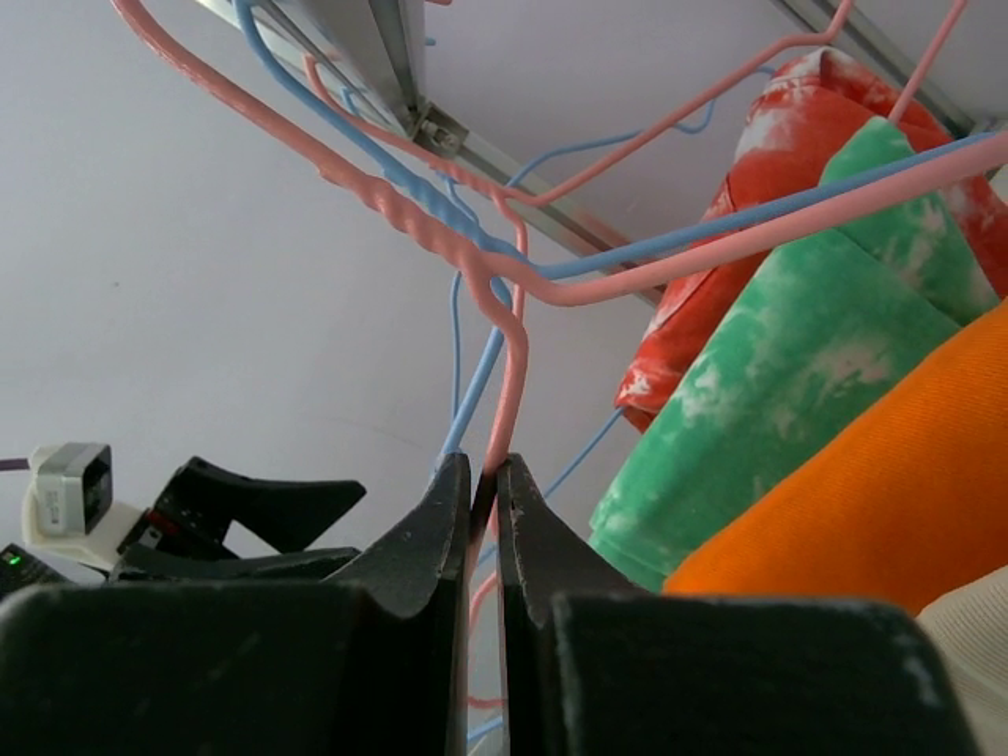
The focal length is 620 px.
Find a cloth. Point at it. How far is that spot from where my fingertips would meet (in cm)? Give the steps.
Where the fingertips would meet: at (488, 467), depth ≈ 14.9 cm
Cloth: at (848, 303), depth ≈ 25.9 cm
Ahead = object depth - fingertip depth = 25.9 - 14.9 = 11.0 cm
Right of the fingertips ≈ 14.9 cm
Down from the fingertips ≈ -5.4 cm
Straight-line distance = √(ahead² + right² + down²) = √(11.0² + 14.9² + (-5.4)²) = 19.3 cm
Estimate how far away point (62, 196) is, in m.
0.558
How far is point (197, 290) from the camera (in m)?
0.600
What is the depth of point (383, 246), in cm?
59.8
